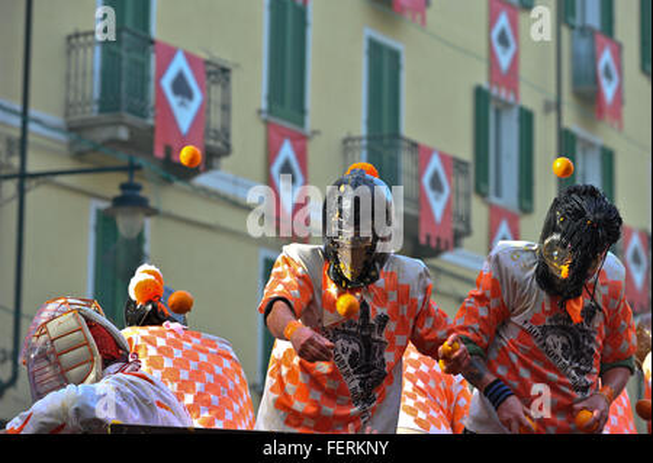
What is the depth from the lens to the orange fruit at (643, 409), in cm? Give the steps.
Opposite edges: (644, 399), (644, 420)
Real size across the line of sight: about 5.9 cm
Apparent size = 420 - 399 = 21 px
Focal length: about 1830 px
Distance = focal length * real size / apparent size = 1830 * 5.9 / 21 = 514.1 cm
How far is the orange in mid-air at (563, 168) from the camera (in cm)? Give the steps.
Opposite edges: (552, 167), (574, 167)
Real size across the line of sight: about 6.3 cm
Apparent size = 574 - 552 = 22 px
Distance = focal length * real size / apparent size = 1830 * 6.3 / 22 = 524.0 cm
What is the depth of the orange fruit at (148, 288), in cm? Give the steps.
Opposite edges: (128, 288), (163, 288)
Real size across the line of sight: about 12.0 cm
Apparent size = 163 - 128 = 35 px
Distance = focal length * real size / apparent size = 1830 * 12.0 / 35 = 627.4 cm
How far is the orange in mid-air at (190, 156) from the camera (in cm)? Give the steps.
Opposite edges: (179, 156), (202, 156)
Real size across the line of sight: about 6.7 cm
Apparent size = 202 - 179 = 23 px
Distance = focal length * real size / apparent size = 1830 * 6.7 / 23 = 533.1 cm
